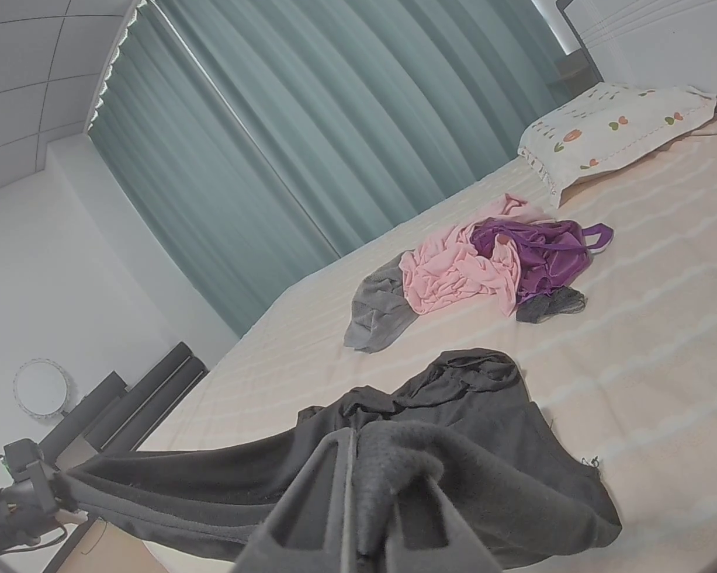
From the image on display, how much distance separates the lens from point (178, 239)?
2483 mm

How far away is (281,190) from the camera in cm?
189.1

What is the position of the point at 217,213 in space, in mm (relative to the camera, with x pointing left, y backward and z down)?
(1093, -2179, -562)

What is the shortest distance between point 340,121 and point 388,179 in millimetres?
420

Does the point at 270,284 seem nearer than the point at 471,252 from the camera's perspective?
No

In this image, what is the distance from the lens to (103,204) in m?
2.24

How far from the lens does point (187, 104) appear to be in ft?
5.75

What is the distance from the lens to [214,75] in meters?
1.58

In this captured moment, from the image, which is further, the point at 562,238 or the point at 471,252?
the point at 471,252

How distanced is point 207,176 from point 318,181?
3.073 feet

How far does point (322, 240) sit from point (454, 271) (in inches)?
60.36

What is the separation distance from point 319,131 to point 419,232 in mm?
965

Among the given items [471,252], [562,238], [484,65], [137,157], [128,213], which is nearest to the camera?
[562,238]

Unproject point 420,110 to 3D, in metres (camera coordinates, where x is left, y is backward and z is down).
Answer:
(-0.319, -1.394, -0.895)

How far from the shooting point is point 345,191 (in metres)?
1.77

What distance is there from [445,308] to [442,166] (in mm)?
1209

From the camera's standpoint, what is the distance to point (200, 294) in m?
2.76

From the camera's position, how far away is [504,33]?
3.563 feet

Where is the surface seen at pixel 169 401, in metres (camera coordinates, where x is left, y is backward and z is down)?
(1.600, -2.232, 0.988)

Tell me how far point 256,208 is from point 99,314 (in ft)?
5.95

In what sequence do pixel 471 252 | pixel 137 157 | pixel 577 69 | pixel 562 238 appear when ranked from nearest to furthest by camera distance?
pixel 562 238, pixel 471 252, pixel 577 69, pixel 137 157

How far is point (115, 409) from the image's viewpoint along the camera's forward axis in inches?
73.90

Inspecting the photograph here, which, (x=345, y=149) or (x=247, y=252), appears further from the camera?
(x=247, y=252)
